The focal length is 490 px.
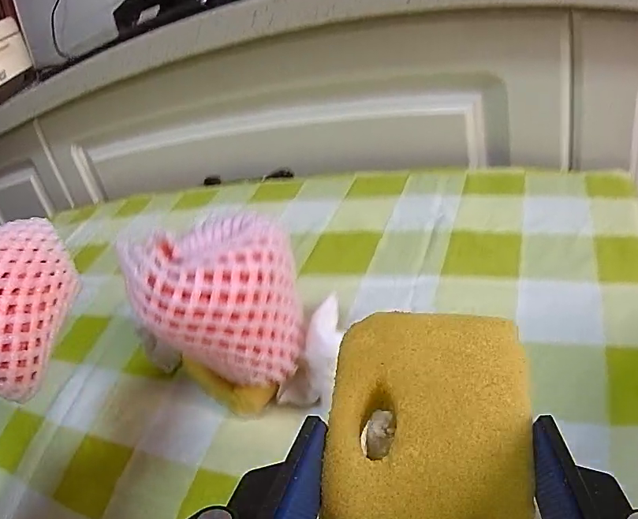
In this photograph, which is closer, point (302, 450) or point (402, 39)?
point (302, 450)

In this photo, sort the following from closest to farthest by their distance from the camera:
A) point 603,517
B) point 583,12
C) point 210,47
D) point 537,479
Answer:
point 603,517, point 537,479, point 583,12, point 210,47

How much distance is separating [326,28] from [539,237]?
0.900 feet

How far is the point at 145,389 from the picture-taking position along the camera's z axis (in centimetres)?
33.0

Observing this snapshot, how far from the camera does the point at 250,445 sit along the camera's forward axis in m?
0.266

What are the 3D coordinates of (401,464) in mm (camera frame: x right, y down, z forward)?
(18, 47, 103)

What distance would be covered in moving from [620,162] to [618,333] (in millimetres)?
230

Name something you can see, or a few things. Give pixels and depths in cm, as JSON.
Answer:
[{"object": "yellow sponge", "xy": [425, 429], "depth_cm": 10.7}]

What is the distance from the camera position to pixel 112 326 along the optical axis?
0.407 metres

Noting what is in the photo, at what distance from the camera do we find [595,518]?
6.6 centimetres

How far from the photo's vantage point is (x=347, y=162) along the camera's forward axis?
521mm

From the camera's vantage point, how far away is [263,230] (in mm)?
243

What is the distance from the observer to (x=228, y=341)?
8.98 inches

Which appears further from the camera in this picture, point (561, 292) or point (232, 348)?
point (561, 292)

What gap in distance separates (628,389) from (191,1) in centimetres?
78.4

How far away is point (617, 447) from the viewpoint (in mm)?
195

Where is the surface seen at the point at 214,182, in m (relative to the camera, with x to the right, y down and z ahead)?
(-0.135, -0.097, 0.602)

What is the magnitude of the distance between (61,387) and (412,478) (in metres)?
0.361
